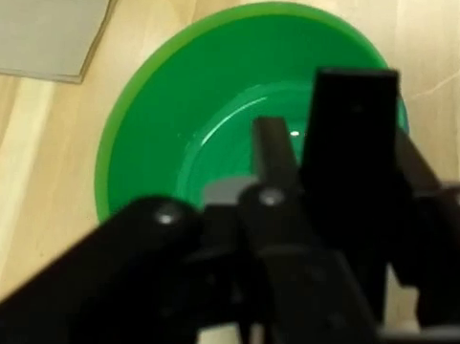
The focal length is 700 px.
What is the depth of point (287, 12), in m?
0.274
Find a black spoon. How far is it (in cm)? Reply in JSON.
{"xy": [353, 118], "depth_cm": 14.5}
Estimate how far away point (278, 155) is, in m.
0.146
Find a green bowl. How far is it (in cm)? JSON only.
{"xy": [176, 109], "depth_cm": 30.3}
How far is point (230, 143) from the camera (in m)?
0.308
